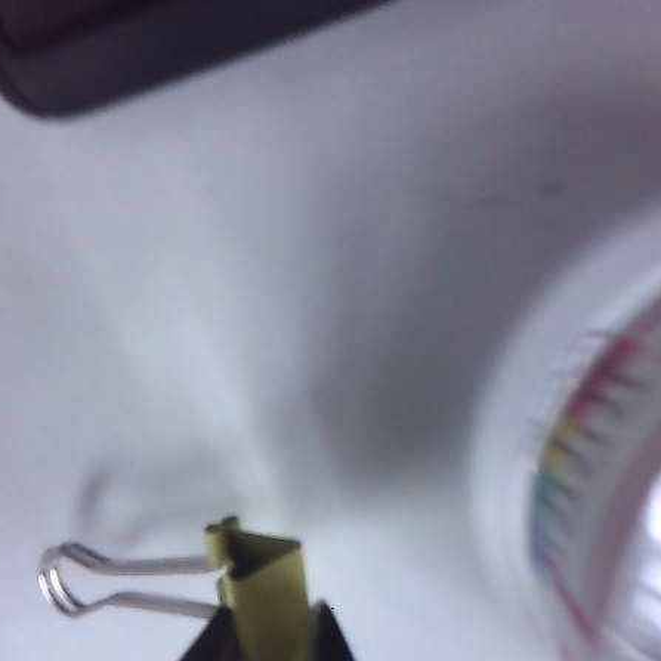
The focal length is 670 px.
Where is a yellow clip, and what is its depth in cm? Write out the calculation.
Pixel: (263, 592)
Edges: (236, 619), (306, 597)
Size in pixels = sqrt((306 - 236)^2 + (619 - 597)^2) = 73 px
Actual size ≈ 1.0 cm
Depth = focal length * actual size / size in pixels = 670 * 1.0 / 73 = 9.2 cm
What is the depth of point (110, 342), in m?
0.11
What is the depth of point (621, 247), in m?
0.11
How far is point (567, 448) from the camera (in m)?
0.12
